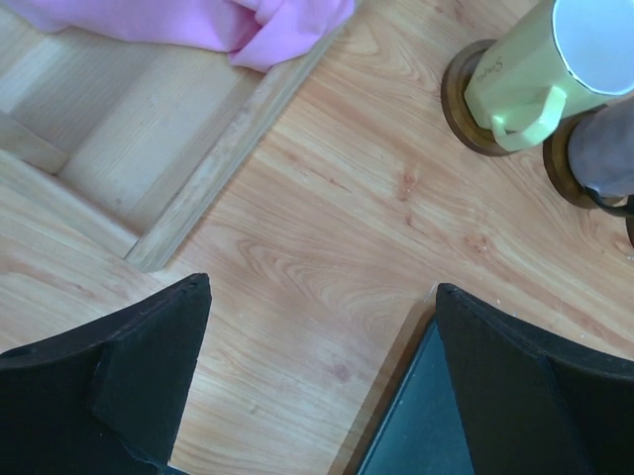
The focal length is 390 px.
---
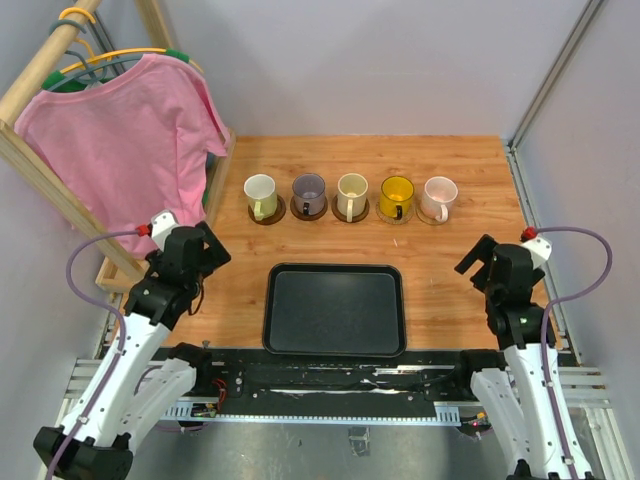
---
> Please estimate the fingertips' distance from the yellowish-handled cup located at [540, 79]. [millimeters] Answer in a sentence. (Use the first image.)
I estimate 224 millimeters.
